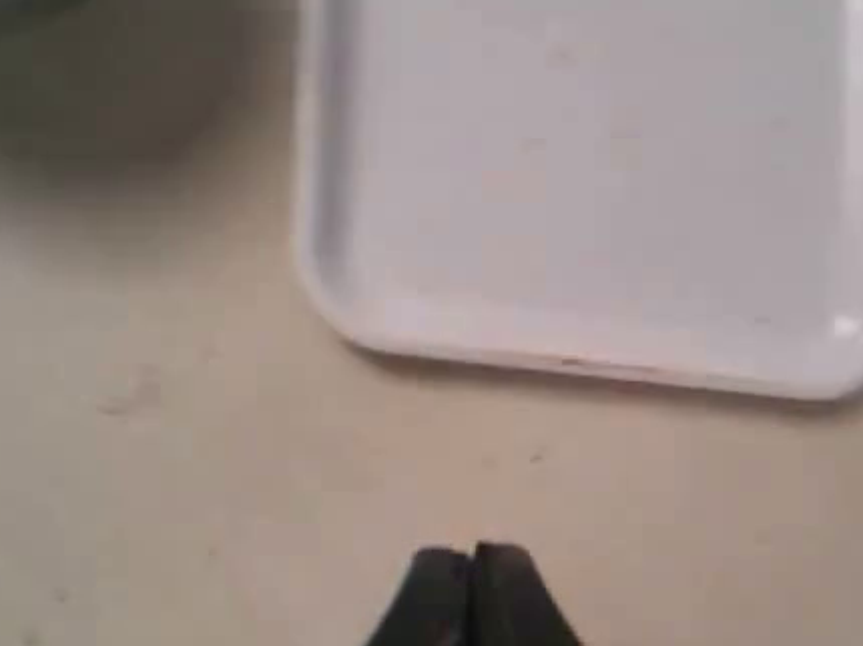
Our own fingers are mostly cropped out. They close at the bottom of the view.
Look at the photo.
Question: What side-to-side motion aligns the claw with the tray at (605, 139)?
A. left by 45mm
B. right by 45mm
Answer: B.

Question: Range to the tray at (605, 139)?
A. 326mm
B. 200mm
Answer: A.

Question: In the robot's wrist image, does the tool tip move up or down to aim at the tray at (605, 139)?
A. up
B. down
Answer: A.

